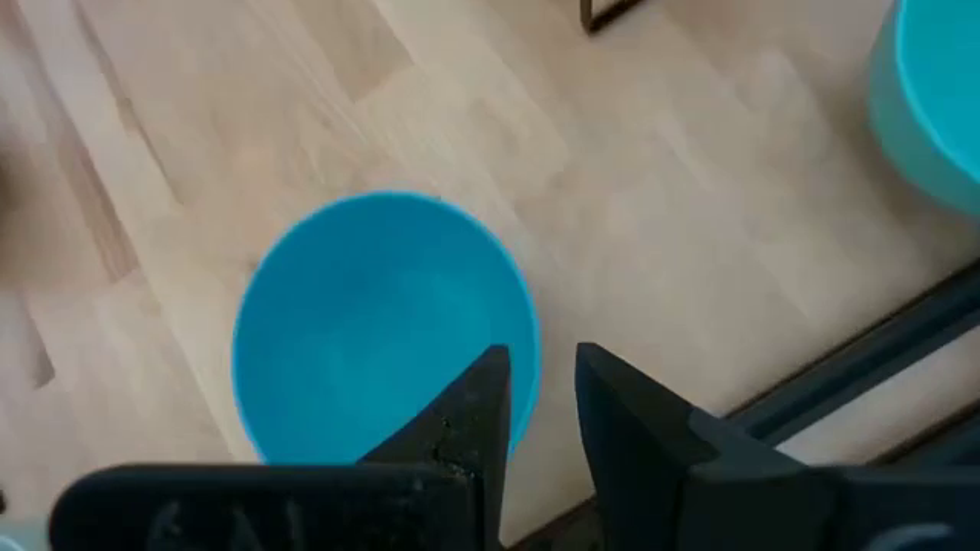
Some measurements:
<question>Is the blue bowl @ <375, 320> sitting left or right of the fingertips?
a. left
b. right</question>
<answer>a</answer>
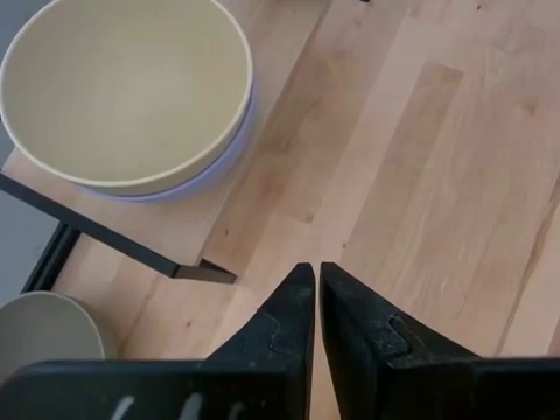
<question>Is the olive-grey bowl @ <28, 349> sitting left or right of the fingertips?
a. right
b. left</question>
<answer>b</answer>
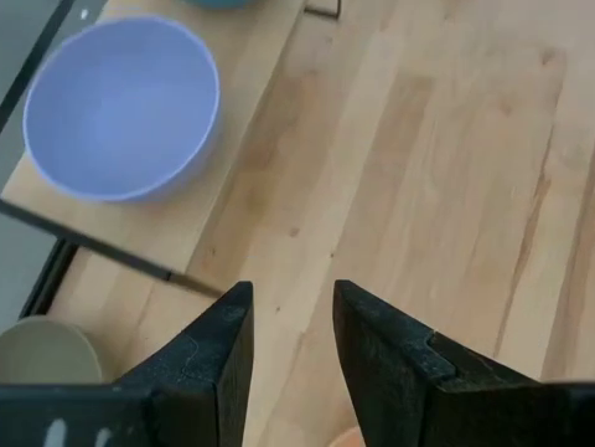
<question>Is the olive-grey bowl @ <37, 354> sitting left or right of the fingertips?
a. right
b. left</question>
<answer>b</answer>
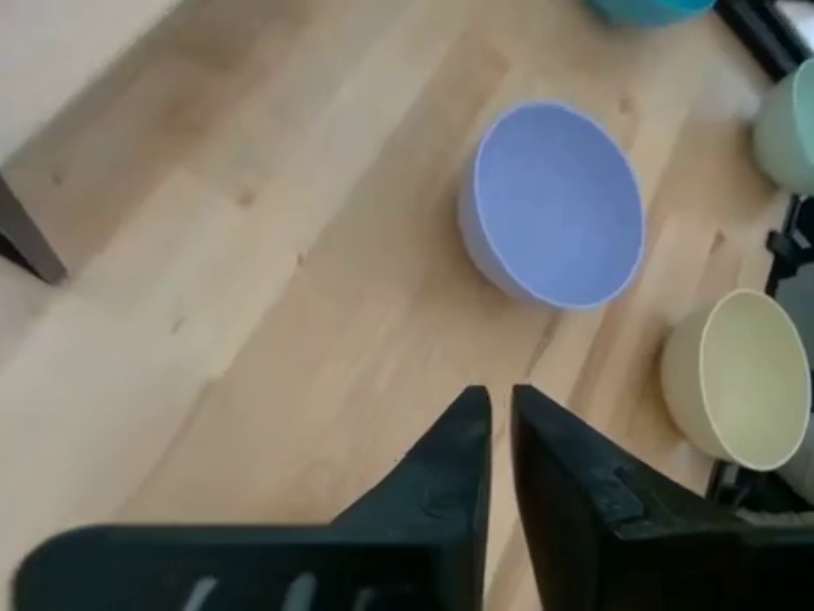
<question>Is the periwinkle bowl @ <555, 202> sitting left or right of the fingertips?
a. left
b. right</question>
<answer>b</answer>
